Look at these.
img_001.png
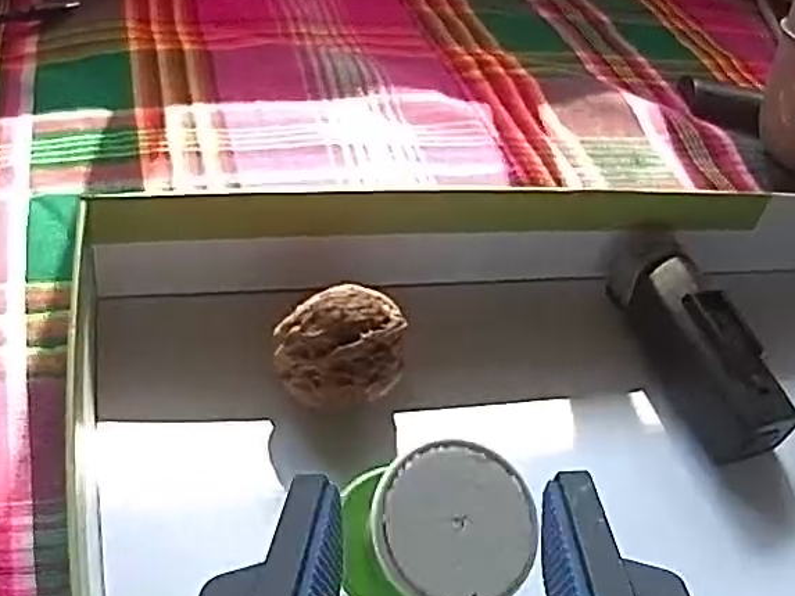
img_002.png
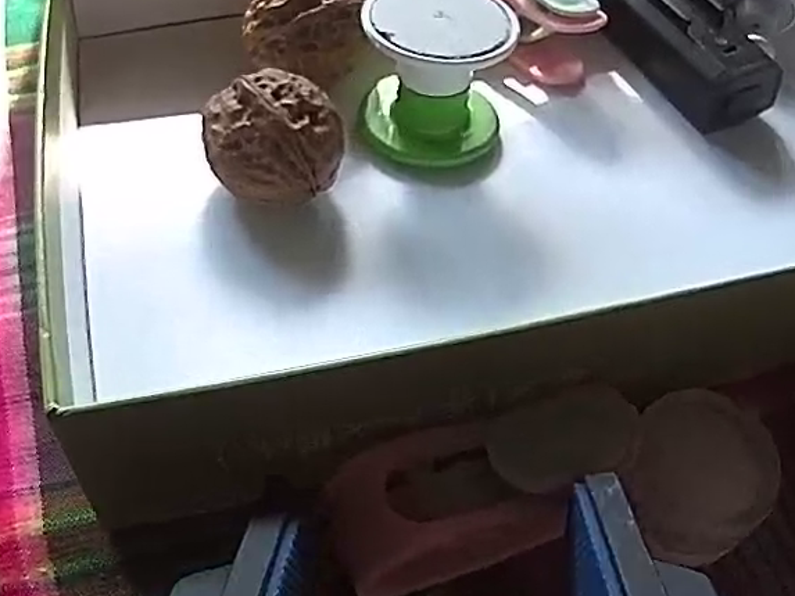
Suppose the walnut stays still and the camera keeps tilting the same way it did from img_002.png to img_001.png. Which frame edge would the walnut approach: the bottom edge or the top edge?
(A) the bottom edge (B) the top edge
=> A
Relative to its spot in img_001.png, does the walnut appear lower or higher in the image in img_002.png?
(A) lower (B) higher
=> B
